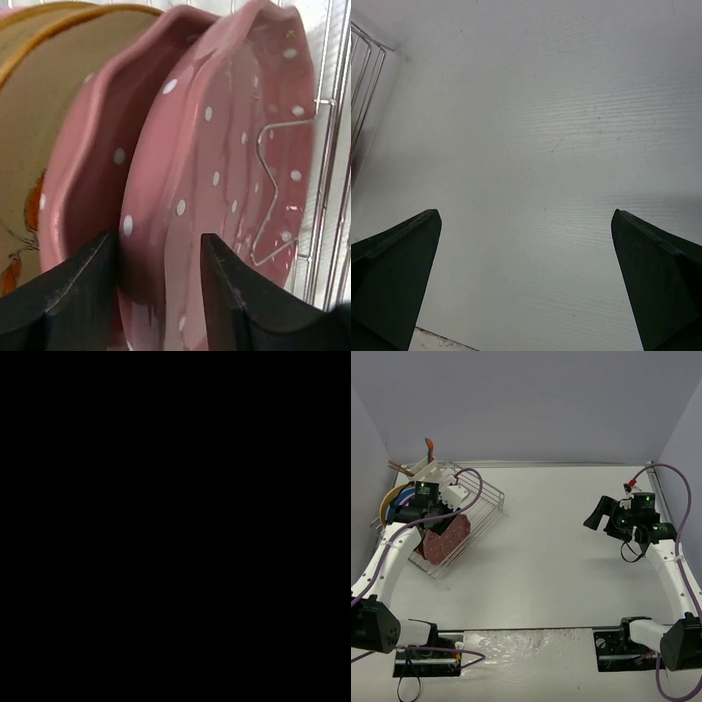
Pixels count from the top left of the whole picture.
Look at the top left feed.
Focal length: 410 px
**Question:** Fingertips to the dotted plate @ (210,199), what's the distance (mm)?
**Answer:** The dotted plate @ (210,199) is 32 mm away.

